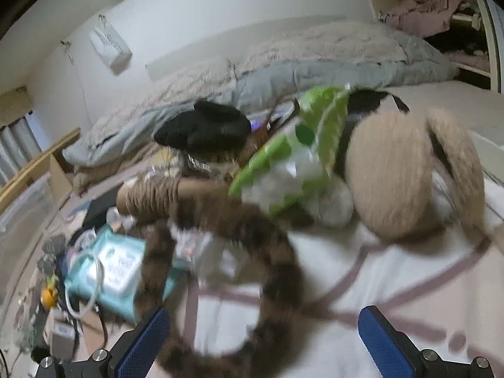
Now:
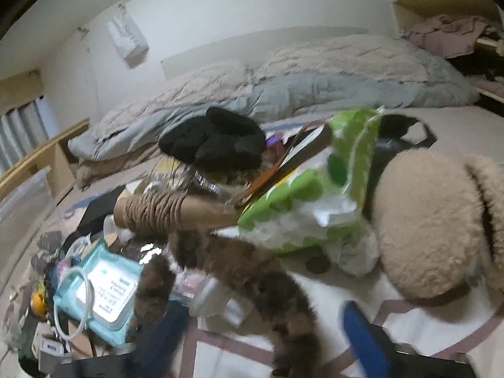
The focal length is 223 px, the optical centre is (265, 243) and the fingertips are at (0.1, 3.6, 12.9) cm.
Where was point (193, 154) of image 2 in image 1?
[185, 141]
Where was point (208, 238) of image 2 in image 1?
[202, 201]
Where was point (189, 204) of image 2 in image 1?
[185, 185]
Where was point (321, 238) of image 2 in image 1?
[298, 193]
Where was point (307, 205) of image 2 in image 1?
[281, 163]
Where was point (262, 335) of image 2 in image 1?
[255, 281]
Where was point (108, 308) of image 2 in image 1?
[117, 280]
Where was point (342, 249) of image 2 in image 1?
[319, 203]
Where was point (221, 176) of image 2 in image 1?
[211, 156]
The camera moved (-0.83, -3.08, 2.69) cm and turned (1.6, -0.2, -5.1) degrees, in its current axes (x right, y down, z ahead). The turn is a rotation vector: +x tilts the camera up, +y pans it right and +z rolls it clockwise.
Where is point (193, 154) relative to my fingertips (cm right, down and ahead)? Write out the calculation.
Same point in image 1: (185, 141)
Lens distortion: too large to triangulate
Depth by eye ≈ 21.7 cm
Right of the camera ≈ -7.7 cm
Down from the camera ≈ -9.5 cm
Offset = (right, down, depth) − fingertips = (-7.7, -9.5, 21.7) − (0.1, 3.6, 12.9) = (-7.8, -13.1, 8.8) cm
Is that point where the fingertips would close? no
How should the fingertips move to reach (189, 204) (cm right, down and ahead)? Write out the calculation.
Same point in image 1: (185, 185)
Lens distortion: too large to triangulate
Depth by eye ≈ 23.4 cm
Right of the camera ≈ -8.4 cm
Down from the camera ≈ -4.3 cm
Offset = (right, down, depth) − fingertips = (-8.4, -4.3, 23.4) − (0.1, 3.6, 12.9) = (-8.5, -7.9, 10.5) cm
Is that point where the fingertips would close? no
